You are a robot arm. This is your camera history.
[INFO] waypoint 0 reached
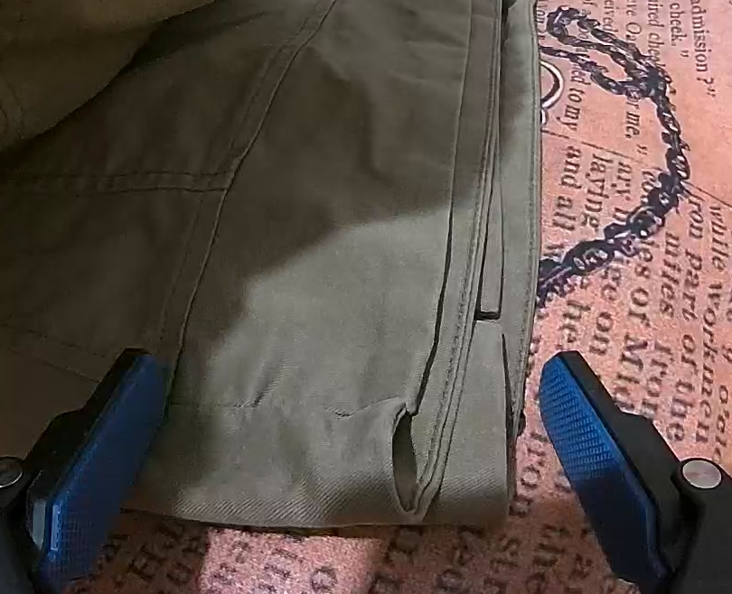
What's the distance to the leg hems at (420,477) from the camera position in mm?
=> 106 millimetres
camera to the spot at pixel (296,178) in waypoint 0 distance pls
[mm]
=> 138 millimetres
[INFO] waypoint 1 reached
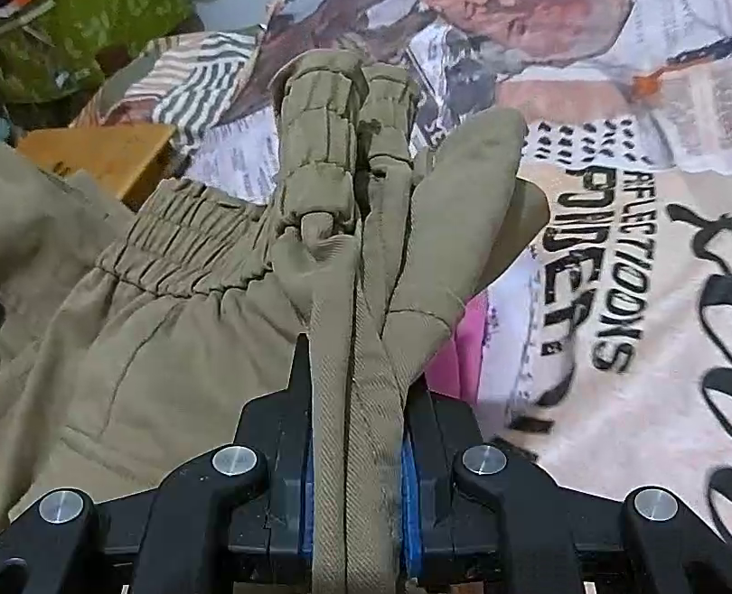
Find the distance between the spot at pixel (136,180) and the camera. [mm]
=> 597 millimetres
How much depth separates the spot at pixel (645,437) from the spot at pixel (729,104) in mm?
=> 124 millimetres
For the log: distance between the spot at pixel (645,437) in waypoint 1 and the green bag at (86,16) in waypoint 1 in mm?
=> 1403 millimetres
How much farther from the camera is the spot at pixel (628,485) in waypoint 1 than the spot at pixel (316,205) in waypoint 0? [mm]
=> 76 millimetres
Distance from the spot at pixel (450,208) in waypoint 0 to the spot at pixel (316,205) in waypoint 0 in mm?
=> 33 millimetres
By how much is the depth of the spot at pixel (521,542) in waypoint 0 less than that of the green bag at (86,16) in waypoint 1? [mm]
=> 1008 millimetres
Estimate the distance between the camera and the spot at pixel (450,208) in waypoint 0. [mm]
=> 136 millimetres
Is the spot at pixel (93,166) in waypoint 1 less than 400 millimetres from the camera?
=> no
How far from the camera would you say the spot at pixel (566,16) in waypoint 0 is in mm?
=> 225 millimetres
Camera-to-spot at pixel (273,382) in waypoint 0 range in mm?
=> 115 millimetres
